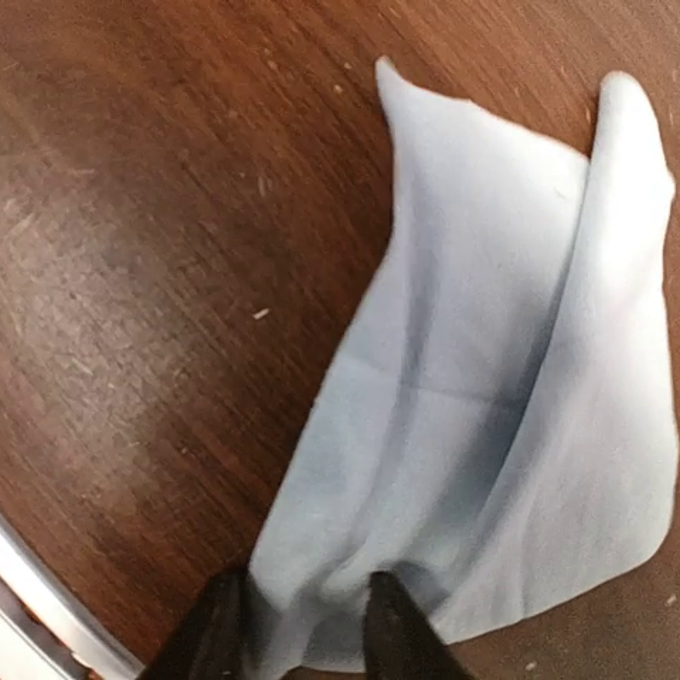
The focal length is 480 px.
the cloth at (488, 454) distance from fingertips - 5 cm
